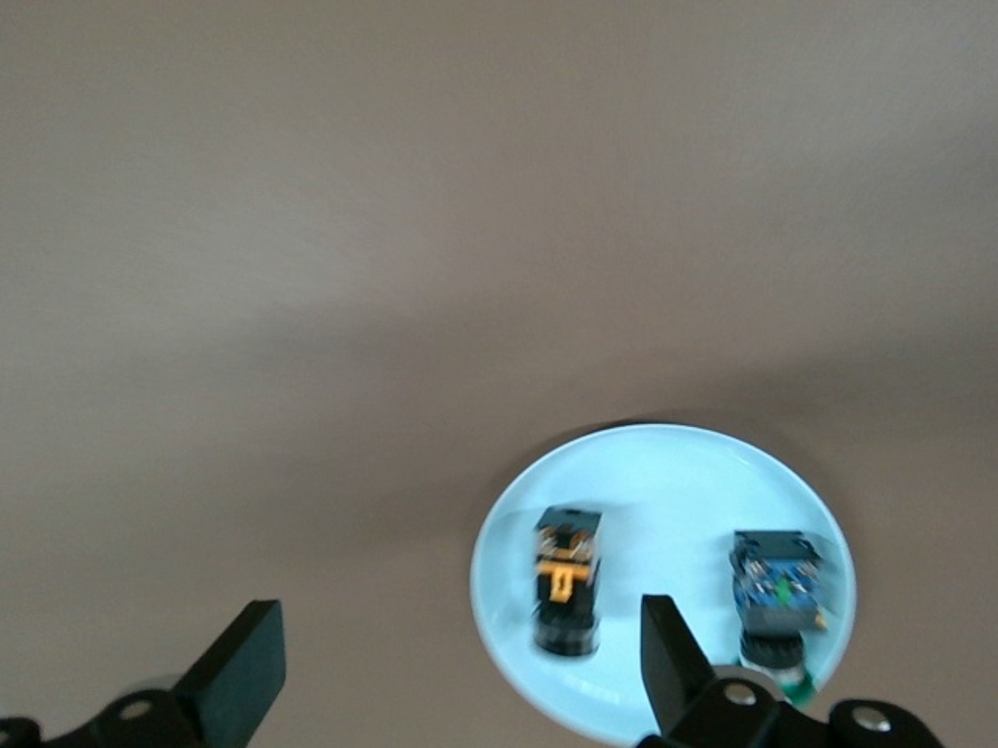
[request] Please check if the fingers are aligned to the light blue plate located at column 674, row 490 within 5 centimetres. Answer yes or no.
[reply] No.
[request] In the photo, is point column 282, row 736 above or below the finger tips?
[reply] Below.
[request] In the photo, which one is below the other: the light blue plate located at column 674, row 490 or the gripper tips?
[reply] The gripper tips.
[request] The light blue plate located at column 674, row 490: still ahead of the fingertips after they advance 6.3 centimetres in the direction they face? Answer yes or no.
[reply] Yes.
